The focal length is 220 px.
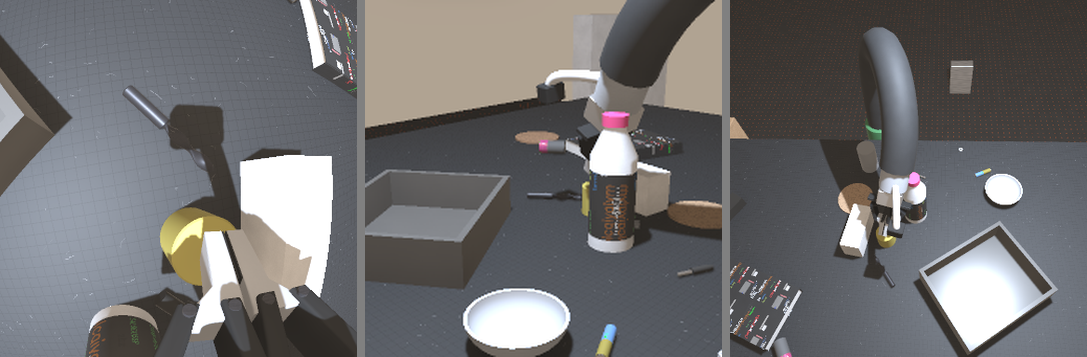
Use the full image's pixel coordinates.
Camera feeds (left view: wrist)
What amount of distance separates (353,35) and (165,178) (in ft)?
1.098

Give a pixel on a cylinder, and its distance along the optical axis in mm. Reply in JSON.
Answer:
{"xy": [189, 240], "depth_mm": 120}

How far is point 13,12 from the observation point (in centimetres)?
12.3

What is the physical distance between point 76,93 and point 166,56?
0.252ft

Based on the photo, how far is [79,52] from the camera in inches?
5.57

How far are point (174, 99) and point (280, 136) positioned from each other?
101mm

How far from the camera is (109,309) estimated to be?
14.4 cm

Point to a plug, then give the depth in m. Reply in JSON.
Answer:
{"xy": [166, 301], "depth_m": 0.147}

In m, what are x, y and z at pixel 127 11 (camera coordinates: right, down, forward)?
(-0.042, -0.145, 0.150)

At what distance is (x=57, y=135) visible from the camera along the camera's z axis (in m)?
0.139

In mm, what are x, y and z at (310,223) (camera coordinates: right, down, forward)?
(86, 29, 125)

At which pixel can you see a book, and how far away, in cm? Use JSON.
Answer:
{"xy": [345, 55], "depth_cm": 18.9}

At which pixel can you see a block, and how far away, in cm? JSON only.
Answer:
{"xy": [288, 217], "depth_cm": 11.9}

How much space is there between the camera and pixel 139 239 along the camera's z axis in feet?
0.506

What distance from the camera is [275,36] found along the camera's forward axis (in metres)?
0.188

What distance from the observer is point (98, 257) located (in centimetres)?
14.7

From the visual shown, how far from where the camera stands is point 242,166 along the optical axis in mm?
170

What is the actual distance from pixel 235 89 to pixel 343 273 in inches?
10.38
